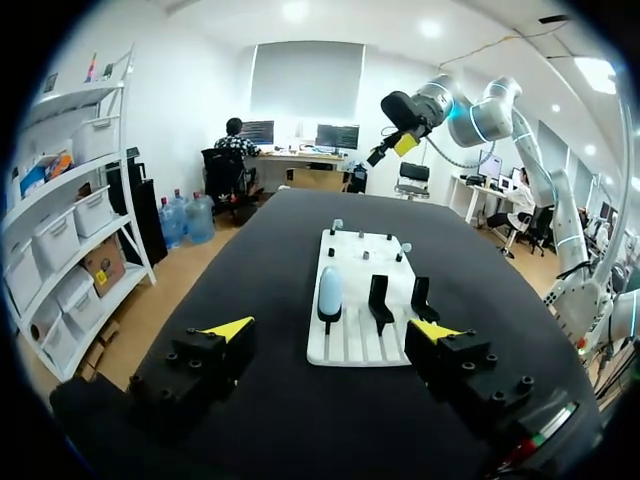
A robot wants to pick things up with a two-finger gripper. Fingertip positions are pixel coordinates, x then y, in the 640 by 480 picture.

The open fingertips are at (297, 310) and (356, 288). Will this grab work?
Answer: Yes

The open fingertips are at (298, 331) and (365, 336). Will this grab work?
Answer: No

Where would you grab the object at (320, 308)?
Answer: [[308, 299], [351, 303]]

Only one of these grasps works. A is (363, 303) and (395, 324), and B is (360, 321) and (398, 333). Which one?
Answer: B

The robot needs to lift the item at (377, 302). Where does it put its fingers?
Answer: [[368, 289], [391, 336]]

